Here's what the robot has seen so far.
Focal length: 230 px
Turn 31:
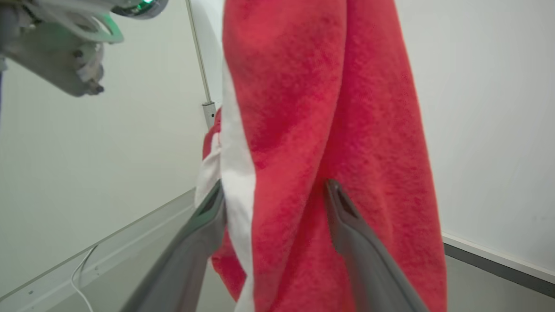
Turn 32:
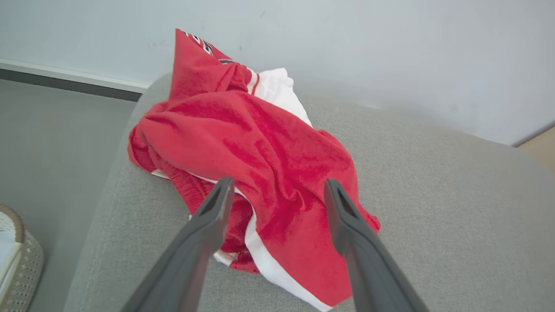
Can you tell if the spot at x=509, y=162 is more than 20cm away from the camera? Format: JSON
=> {"answer": true}
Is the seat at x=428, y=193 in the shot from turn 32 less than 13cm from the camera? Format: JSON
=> {"answer": false}
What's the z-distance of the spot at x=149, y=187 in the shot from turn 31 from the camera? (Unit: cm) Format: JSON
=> {"answer_cm": 71}
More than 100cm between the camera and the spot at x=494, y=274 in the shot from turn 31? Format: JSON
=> {"answer": false}
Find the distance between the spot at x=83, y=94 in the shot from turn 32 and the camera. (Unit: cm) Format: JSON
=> {"answer_cm": 66}
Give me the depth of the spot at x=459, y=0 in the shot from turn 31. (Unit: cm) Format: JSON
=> {"answer_cm": 42}
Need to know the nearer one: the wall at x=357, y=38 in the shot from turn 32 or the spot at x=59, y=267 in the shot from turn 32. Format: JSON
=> {"answer": "spot at x=59, y=267 in the shot from turn 32"}
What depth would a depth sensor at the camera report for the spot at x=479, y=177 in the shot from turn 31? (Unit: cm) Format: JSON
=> {"answer_cm": 52}
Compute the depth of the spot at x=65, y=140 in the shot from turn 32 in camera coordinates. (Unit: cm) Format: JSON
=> {"answer_cm": 58}
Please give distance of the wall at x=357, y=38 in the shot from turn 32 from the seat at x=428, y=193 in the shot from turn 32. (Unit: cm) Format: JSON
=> {"answer_cm": 39}
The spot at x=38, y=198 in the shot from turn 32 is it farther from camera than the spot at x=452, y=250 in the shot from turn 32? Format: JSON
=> {"answer": true}
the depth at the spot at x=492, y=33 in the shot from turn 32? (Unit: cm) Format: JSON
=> {"answer_cm": 49}
